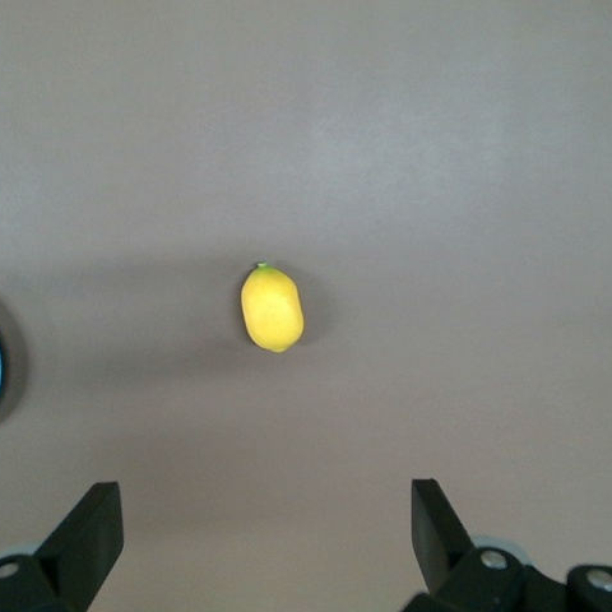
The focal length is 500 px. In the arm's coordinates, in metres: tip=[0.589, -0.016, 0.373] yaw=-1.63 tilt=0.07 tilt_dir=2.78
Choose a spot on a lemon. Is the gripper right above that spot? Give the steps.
Lemon: pixel (269, 300)
Going straight down, the gripper lands at: (293, 306)
Offset right in the picture ~ -0.023 m
Offset up in the picture ~ 0.007 m
Picture right, in the arm's axes = (cos(yaw), sin(yaw)) = (cos(-1.63), sin(-1.63)) = (-0.059, -0.998)
Picture up, in the arm's axes = (-sin(yaw), cos(yaw)) = (0.998, -0.059)
Move = offset right * picture right + offset up * picture up = -0.023 * (-0.059, -0.998) + 0.007 * (0.998, -0.059) = (0.008, 0.023) m
New position = tip + move = (0.589, -0.016) + (0.008, 0.023) = (0.597, 0.007) m
Distance to move = sqrt(0.008**2 + 0.023**2) = 0.024 m
Lined up (within 0.02 m)? 0.024 >= 0.02, so no
